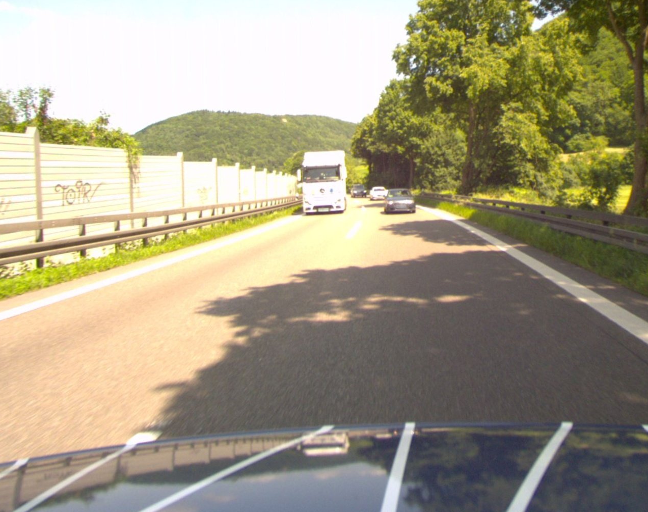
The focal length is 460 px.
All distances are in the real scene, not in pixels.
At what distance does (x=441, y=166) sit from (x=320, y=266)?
47.2 m

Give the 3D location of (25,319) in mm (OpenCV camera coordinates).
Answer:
(-4146, 836, 7855)

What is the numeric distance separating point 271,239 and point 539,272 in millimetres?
10595

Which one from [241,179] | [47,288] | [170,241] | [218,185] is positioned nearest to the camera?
[47,288]

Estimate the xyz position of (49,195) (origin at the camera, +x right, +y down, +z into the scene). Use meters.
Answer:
(-6.63, -1.62, 13.04)

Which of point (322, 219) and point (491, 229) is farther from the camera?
point (322, 219)

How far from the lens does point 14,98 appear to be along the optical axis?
48.7 feet

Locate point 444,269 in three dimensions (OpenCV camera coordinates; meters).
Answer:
(2.41, 0.27, 8.83)

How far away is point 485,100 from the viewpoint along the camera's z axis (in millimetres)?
31246

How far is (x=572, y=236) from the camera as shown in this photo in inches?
366

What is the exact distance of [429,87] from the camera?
91.9 ft

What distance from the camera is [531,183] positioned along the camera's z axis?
31.4 metres

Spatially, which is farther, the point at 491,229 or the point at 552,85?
the point at 552,85

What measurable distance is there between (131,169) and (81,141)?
1642mm

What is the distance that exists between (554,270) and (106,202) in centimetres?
1298

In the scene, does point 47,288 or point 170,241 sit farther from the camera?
point 170,241

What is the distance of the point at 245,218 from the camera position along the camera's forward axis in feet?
74.8

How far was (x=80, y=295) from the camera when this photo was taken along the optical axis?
9.40 meters

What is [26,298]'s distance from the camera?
931cm

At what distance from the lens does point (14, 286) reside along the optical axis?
386 inches

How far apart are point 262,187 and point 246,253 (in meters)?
21.3

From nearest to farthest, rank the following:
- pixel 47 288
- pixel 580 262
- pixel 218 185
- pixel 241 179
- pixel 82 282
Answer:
pixel 580 262, pixel 47 288, pixel 82 282, pixel 218 185, pixel 241 179

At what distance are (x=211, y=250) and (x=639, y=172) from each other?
1223 centimetres
